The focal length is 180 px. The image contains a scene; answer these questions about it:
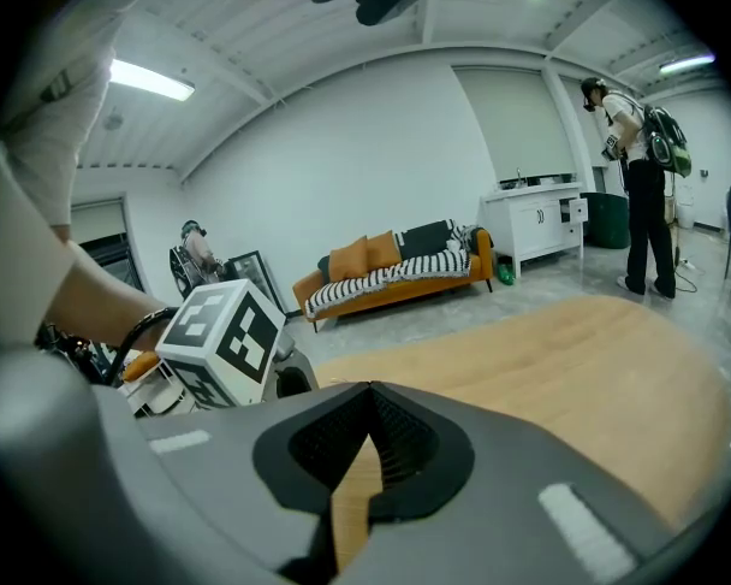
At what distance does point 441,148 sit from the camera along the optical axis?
53.30 inches

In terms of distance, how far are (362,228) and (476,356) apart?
1640 millimetres

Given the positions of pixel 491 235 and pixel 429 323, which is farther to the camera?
pixel 491 235

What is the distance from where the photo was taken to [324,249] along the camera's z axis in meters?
1.886

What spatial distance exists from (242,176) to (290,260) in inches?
48.14

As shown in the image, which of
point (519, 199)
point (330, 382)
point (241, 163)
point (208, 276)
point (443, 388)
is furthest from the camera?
point (241, 163)

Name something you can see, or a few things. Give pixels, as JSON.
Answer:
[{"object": "backpack", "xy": [666, 141]}]

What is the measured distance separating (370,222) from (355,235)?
203mm

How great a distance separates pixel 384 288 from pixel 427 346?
2.990 ft

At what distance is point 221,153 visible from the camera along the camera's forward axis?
167.0 centimetres

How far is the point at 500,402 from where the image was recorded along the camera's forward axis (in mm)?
215

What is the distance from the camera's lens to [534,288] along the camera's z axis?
1.029 meters

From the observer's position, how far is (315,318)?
147.5 centimetres

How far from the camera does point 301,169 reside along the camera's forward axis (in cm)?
163.3

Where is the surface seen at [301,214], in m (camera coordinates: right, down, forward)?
(-0.678, -0.820, 1.794)

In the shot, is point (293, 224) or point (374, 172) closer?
point (374, 172)

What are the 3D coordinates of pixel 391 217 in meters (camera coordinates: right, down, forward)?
(0.244, -0.717, 1.660)

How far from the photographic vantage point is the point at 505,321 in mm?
360
